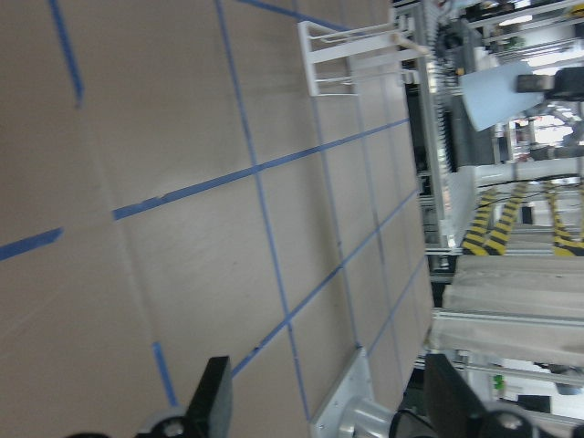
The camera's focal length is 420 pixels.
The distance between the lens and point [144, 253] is 43 centimeters.
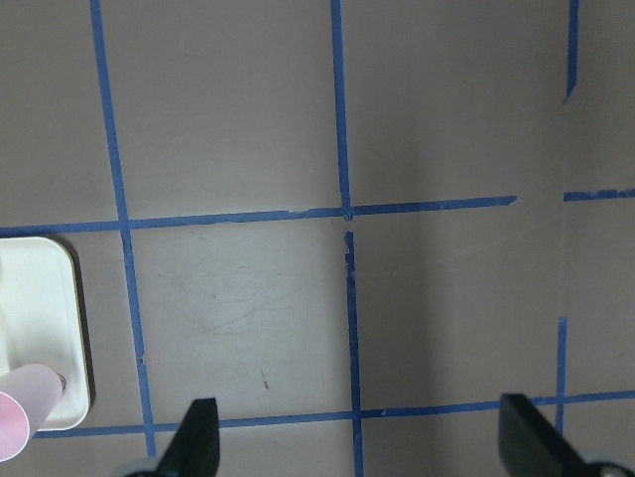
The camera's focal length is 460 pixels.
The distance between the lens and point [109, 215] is 49 centimeters.
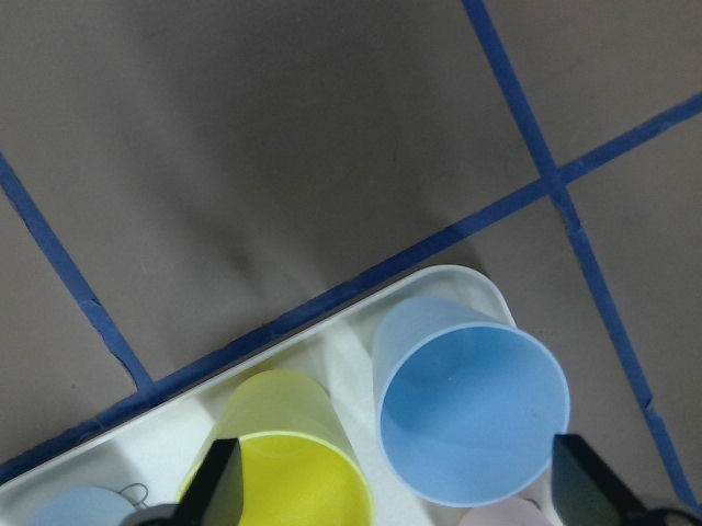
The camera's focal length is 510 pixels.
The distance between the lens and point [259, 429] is 19 centimeters.
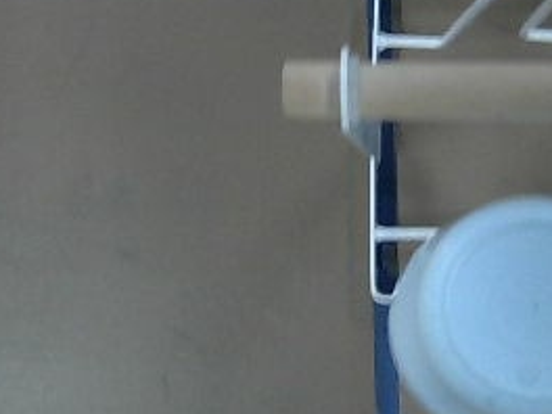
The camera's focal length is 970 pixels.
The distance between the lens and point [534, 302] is 23 centimeters.
